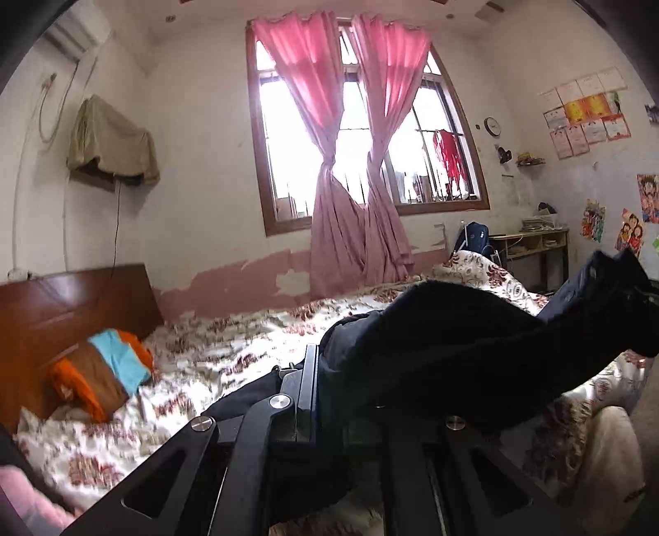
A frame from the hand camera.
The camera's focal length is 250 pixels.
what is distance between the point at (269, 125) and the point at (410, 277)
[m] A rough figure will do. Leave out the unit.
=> 1.4
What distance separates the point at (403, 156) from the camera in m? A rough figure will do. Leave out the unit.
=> 1.7
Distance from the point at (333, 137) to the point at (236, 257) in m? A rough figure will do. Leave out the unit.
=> 1.0
